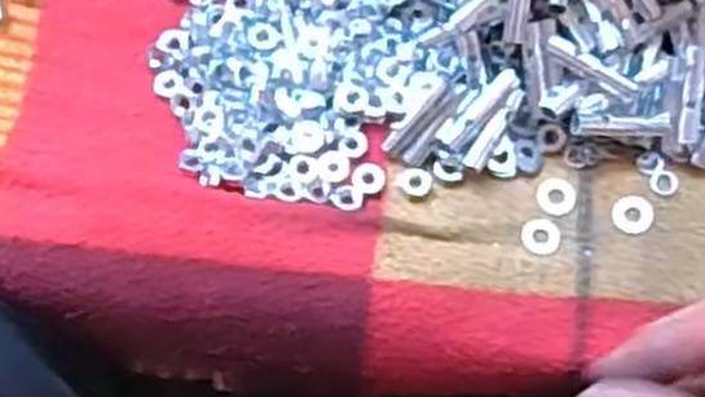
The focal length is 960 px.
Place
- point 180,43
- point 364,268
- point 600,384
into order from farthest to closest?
point 180,43, point 364,268, point 600,384

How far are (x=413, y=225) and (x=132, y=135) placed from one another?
0.141m

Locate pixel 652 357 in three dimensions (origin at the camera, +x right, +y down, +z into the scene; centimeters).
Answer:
(10.2, 5.4, 32.6)

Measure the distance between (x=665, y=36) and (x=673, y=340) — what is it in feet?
0.602

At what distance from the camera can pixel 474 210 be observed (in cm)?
44.7

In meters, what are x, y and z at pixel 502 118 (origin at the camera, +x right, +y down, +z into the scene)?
(0.069, -0.037, 0.445)

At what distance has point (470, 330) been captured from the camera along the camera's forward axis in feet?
1.409

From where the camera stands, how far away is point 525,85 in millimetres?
448

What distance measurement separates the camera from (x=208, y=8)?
1.544 feet

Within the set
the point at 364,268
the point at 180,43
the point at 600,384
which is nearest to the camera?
the point at 600,384

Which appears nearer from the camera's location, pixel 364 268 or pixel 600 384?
pixel 600 384

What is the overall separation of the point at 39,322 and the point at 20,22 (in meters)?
0.152

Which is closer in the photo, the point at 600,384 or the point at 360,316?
the point at 600,384

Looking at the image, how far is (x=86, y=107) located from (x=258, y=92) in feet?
0.288

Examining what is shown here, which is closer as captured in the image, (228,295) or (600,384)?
(600,384)

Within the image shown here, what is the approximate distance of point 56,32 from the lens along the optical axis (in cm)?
47.9

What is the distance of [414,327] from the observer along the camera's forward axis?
1.409 feet

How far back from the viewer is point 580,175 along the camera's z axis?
1.491 ft

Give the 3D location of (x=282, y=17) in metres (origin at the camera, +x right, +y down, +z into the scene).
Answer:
(-0.034, -0.087, 0.463)

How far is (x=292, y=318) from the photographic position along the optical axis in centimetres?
43.7

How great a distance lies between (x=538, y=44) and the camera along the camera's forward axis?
44.2 centimetres

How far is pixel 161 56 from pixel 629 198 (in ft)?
0.765

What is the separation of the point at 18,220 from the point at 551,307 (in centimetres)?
24.3
